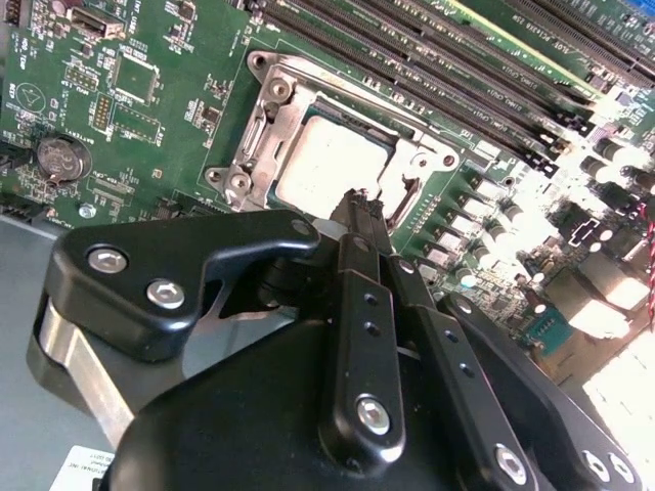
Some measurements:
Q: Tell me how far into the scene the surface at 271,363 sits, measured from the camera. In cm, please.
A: The depth is 7.3 cm.
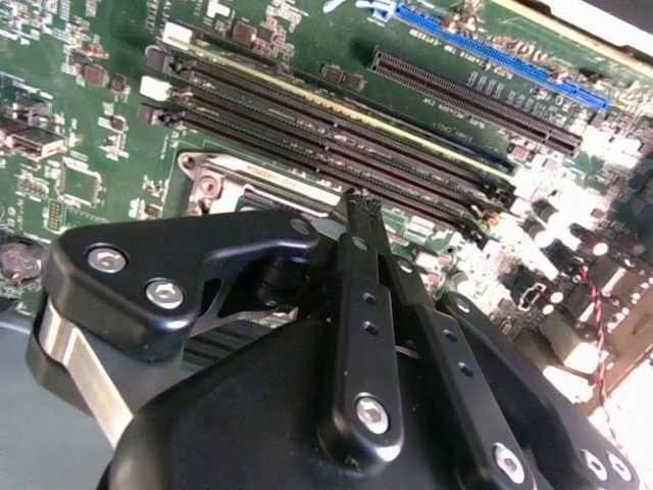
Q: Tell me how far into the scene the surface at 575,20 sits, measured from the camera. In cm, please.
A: The depth is 8.9 cm.
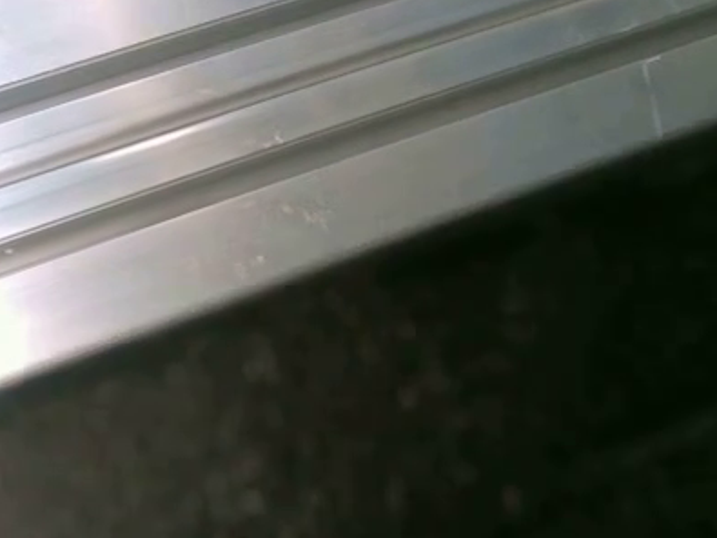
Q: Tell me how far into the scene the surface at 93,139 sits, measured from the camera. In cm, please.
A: The depth is 19.6 cm.
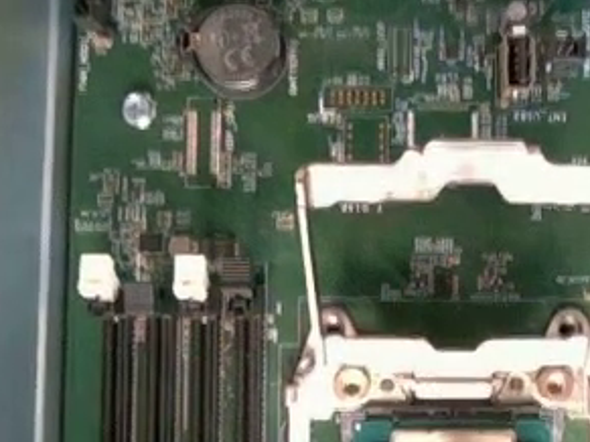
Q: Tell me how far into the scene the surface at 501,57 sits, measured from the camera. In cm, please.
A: The depth is 18.0 cm.
